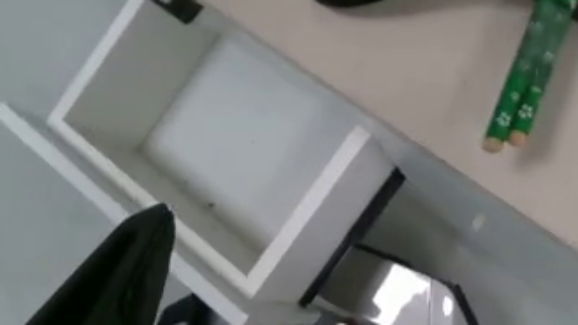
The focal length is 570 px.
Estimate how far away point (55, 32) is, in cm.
123.5
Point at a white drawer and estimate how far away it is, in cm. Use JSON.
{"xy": [194, 129], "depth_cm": 73.8}
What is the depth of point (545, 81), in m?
0.207
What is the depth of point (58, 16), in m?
1.234
